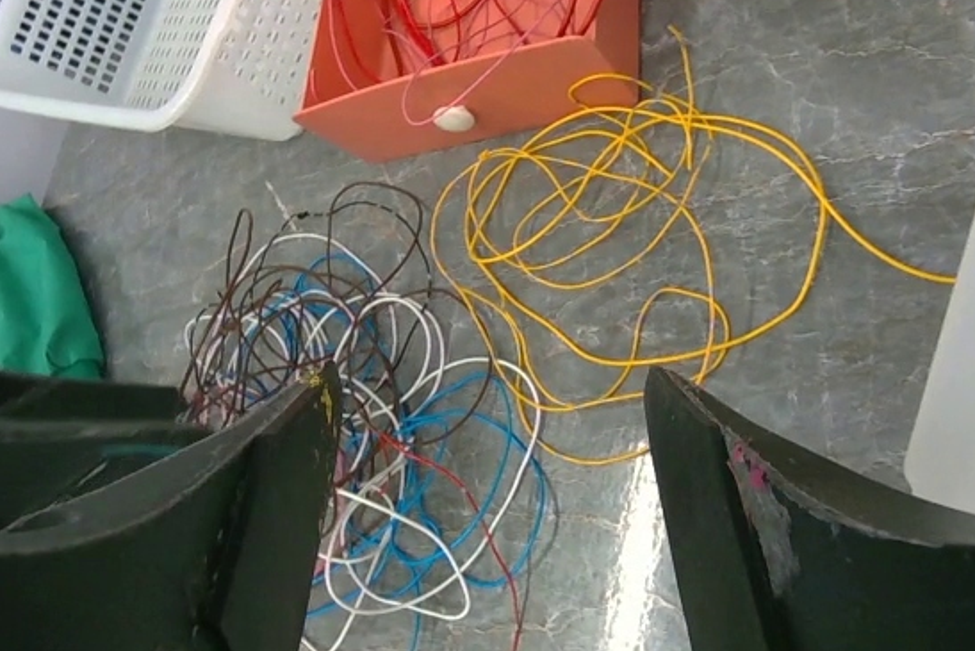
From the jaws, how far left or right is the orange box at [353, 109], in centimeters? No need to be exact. Centering the tool tip on the orange box at [353, 109] calls for a sideways translation of 8 cm to the left.
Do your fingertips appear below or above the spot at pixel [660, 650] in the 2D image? In the 2D image, the fingertips are above the spot at pixel [660, 650].
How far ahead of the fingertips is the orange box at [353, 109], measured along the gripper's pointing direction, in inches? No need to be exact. The remaining forward travel before the fingers are even with the orange box at [353, 109] is 9 in.
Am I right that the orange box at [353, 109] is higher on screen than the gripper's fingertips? Yes.
